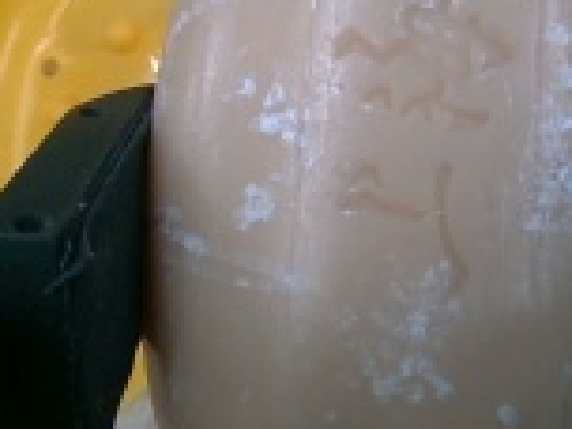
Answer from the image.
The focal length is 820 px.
> Work out how far the spot at (92, 65) is from the camera's viewpoint. Use centimeters.
17.6
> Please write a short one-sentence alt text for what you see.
Blurry close-up of a beige, white-flecked surface beside a black gripper finger, with yellow in the background.
> I need to know which of the point at (408, 190) and the point at (20, 39) is farther from the camera.
point at (20, 39)
> What is the depth value of the spot at (291, 216) (centimeters)?
7.6
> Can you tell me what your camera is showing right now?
A smooth, pinkish-beige object with whitish flecks and brownish squiggly marks fills most of the view, with a black gripper part at the left and something yellow behind it.
> Compute the norm of the vector from the point at (408, 190) to the spot at (291, 216). Use centimeters.
1.1
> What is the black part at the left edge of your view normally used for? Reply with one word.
Gripping
